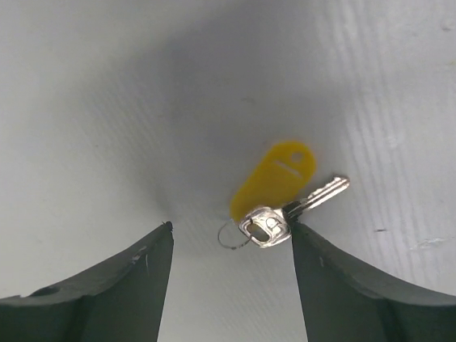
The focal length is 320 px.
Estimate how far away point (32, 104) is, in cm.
14.2
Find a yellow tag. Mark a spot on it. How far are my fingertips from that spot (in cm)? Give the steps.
Where the fingertips would meet: pixel (231, 229), depth ≈ 14.9 cm
Yellow tag: pixel (286, 168), depth ≈ 13.9 cm
Ahead = object depth - fingertip depth = 13.9 - 14.9 = -1.0 cm
Right of the fingertips ≈ 2.4 cm
Down from the fingertips ≈ -2.8 cm
Distance = √(ahead² + right² + down²) = √((-1.0)² + 2.4² + (-2.8)²) = 3.8 cm
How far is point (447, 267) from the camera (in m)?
0.15
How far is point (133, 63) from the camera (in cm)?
12.7
